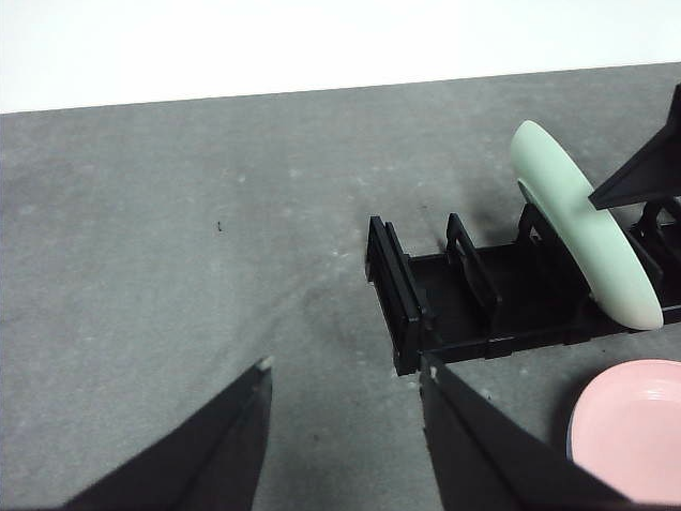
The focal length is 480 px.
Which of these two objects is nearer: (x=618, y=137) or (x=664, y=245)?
(x=664, y=245)

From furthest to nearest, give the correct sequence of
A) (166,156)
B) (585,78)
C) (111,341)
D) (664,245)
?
(585,78)
(166,156)
(664,245)
(111,341)

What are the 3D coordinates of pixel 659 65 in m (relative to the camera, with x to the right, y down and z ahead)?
(0.547, -0.326, 0.829)

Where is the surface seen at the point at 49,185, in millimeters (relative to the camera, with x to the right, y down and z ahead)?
(-345, -83, 586)

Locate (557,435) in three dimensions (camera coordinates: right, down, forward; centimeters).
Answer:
(17.2, 14.3, 38.4)

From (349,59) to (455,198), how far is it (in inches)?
11.87

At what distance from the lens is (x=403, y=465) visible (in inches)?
14.41

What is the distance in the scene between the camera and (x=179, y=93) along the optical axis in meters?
0.73

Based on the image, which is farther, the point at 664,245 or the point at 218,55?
the point at 218,55

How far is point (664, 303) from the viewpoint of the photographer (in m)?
0.45

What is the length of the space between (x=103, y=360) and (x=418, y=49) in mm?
608

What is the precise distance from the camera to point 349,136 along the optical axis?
668 millimetres

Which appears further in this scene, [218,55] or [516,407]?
[218,55]

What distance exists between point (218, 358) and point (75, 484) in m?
0.14

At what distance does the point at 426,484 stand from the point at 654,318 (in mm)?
205

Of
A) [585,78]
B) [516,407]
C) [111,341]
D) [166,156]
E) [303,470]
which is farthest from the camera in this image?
[585,78]

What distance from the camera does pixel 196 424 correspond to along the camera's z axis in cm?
8.9

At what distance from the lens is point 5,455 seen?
14.44 inches

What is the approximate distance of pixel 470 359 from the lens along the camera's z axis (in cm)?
42.9

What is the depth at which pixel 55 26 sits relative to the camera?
0.64 m

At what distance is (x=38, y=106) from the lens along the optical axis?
27.61 inches

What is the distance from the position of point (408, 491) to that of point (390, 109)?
53.3 cm

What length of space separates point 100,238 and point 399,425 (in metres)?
0.37
